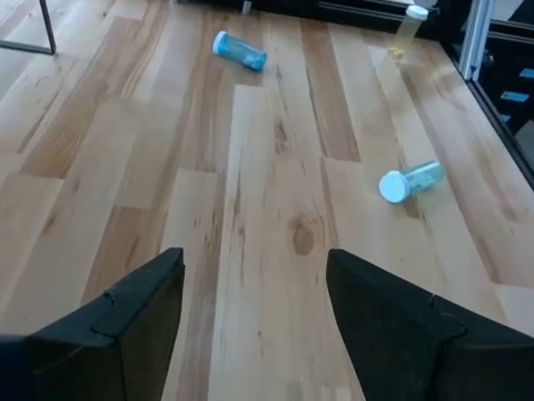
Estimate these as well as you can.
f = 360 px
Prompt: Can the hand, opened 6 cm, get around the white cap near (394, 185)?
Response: yes

